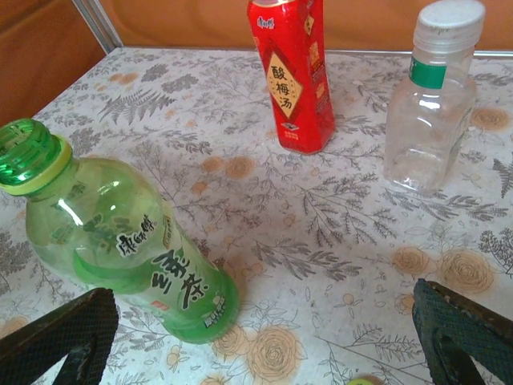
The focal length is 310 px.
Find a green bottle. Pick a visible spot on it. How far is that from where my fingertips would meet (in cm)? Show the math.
Where the fingertips would meet: pixel (264, 300), depth ≈ 9.6 cm
Green bottle: pixel (102, 228), depth ≈ 15.1 cm
Forward = object depth - fingertip depth = 15.1 - 9.6 = 5.5 cm
Right of the fingertips ≈ -7.8 cm
Down from the fingertips ≈ -1.6 cm
Straight-line distance = √(forward² + right² + down²) = √(5.5² + (-7.8)² + (-1.6)²) = 9.7 cm
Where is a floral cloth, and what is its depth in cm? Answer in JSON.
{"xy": [325, 246], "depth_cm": 30.0}
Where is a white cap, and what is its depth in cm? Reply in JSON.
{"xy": [450, 24], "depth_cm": 19.7}
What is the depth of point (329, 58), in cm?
49.8
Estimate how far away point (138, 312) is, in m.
0.304
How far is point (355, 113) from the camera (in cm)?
40.5
